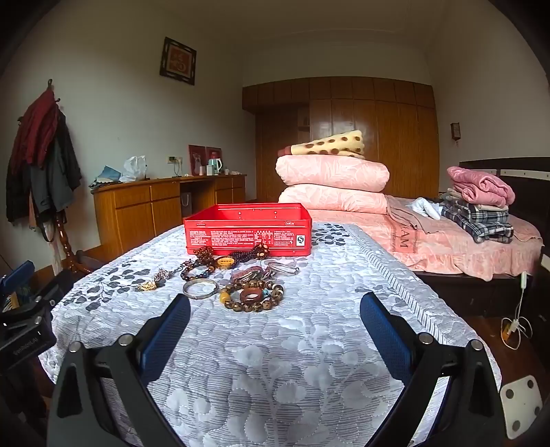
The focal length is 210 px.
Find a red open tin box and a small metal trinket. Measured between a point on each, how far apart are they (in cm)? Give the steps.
Red open tin box: pixel (248, 230), depth: about 37.7 cm
Small metal trinket: pixel (151, 283), depth: about 26.5 cm
Offset across the image: about 15.4 cm
Depth offset = 37.7 - 26.5 = 11.2 cm
Distance = sqrt(offset across the image^2 + depth offset^2) = sqrt(15.4^2 + 11.2^2) = 19.0 cm
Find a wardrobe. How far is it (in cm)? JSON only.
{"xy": [389, 134], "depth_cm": 290.5}
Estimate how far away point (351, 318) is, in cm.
20.3
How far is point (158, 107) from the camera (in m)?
1.918
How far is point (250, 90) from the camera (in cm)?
353.3
